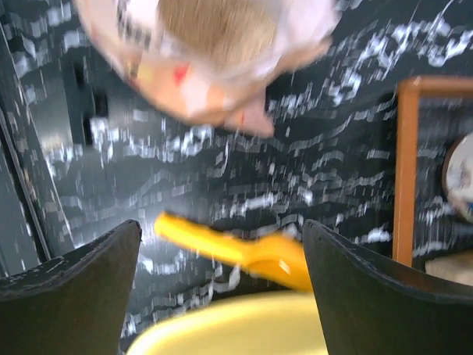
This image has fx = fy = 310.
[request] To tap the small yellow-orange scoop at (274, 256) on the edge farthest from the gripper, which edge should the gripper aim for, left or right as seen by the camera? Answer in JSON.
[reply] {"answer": "right"}
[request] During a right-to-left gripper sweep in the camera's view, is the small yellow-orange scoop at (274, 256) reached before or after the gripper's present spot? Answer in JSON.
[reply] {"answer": "before"}
